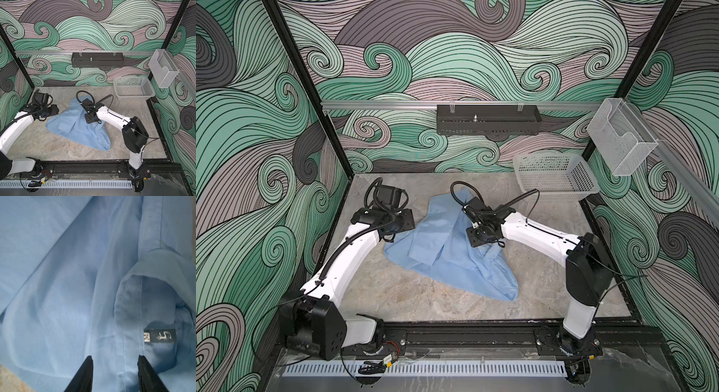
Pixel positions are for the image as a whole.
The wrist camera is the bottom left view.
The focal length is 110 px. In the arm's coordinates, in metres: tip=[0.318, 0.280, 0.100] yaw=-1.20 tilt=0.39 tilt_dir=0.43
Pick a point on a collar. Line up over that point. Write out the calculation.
Collar: at (168, 270)
Spot straight below the gripper: (114, 339)
Error right in the image ≈ 0.053 m
Error up in the image ≈ 0.073 m
Image right, in the arm's axes = (cos(yaw), sin(yaw)) = (cos(-1.20), sin(-1.20)) = (0.362, -0.932)
Image up, in the arm's axes = (-sin(yaw), cos(yaw)) = (0.932, 0.362)
Move = error right · image right + error up · image up = 0.053 · (0.362, -0.932) + 0.073 · (0.932, 0.362) = (0.087, -0.023) m
Goal = tip + move = (0.318, 0.280) + (0.087, -0.023) = (0.405, 0.257) m
Distance to move = √(0.087² + (-0.023)²) = 0.090 m
Lined up already (within 0.02 m)? 0.090 ≥ 0.02, so no
